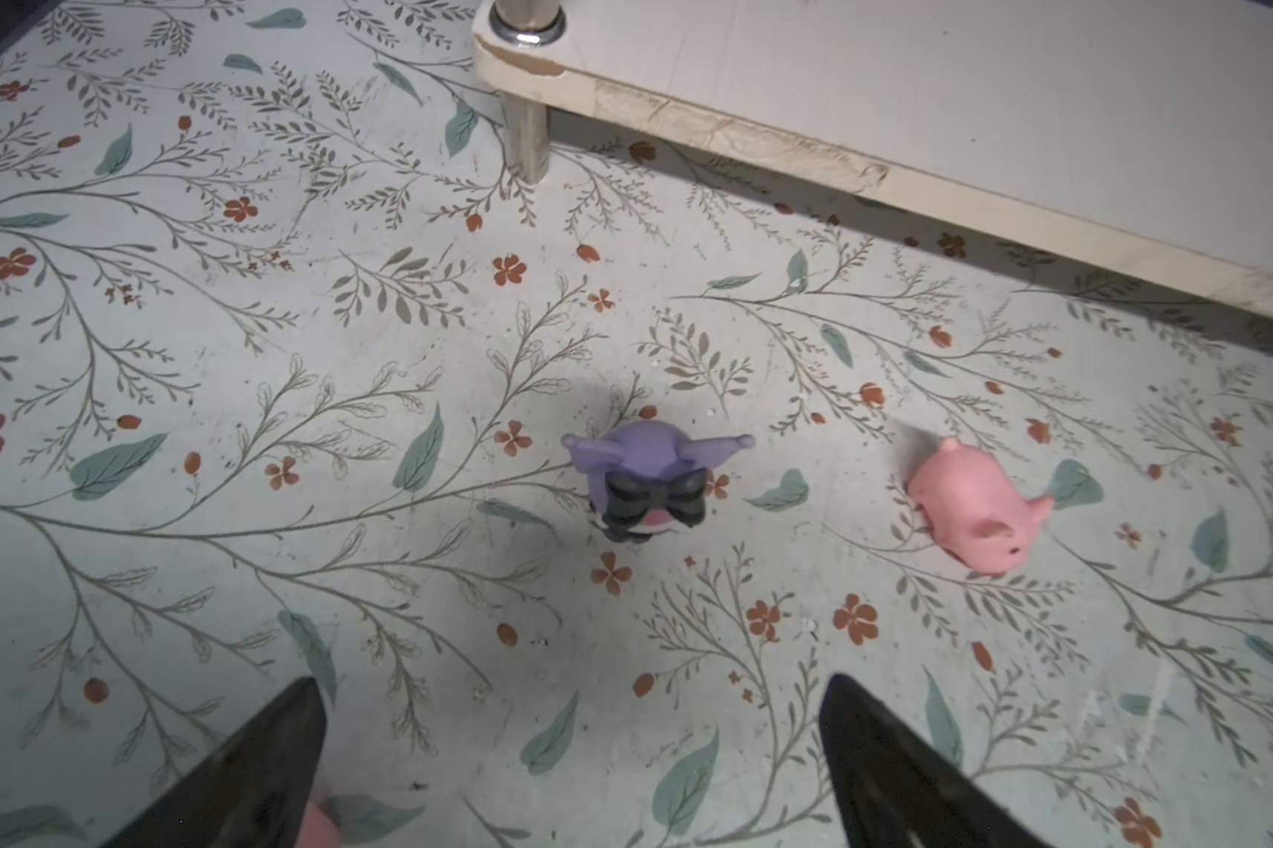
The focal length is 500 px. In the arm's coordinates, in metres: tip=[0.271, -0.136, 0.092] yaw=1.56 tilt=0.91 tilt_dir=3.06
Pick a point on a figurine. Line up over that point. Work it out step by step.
Figurine: at (983, 523)
Going straight down, the gripper lands at: (543, 695)
Error right in the image ≈ 0.158 m
Error up in the image ≈ 0.051 m
Image right, in the arm's axes = (cos(yaw), sin(yaw)) = (cos(1.56), sin(1.56)) = (0.011, 1.000)
Image up, in the arm's axes = (-sin(yaw), cos(yaw)) = (-1.000, 0.011)
Move = error right * image right + error up * image up = 0.158 * (0.011, 1.000) + 0.051 * (-1.000, 0.011) = (-0.049, 0.159) m
Goal = tip + move = (0.271, -0.136) + (-0.049, 0.159) = (0.222, 0.023) m
Distance to move = sqrt((-0.049)^2 + 0.159^2) = 0.166 m
Lined up already (within 0.02 m)? 0.166 >= 0.02, so no
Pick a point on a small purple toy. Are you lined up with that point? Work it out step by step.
Small purple toy: at (647, 467)
Going straight down, the gripper lands at: (543, 695)
Error right in the image ≈ 0.027 m
Error up in the image ≈ 0.057 m
Image right, in the arm's axes = (cos(yaw), sin(yaw)) = (cos(1.56), sin(1.56)) = (0.011, 1.000)
Image up, in the arm's axes = (-sin(yaw), cos(yaw)) = (-1.000, 0.011)
Move = error right * image right + error up * image up = 0.027 * (0.011, 1.000) + 0.057 * (-1.000, 0.011) = (-0.057, 0.028) m
Goal = tip + move = (0.271, -0.136) + (-0.057, 0.028) = (0.214, -0.108) m
Distance to move = sqrt((-0.057)^2 + 0.028^2) = 0.064 m
Lined up (within 0.02 m)? 0.064 >= 0.02, so no
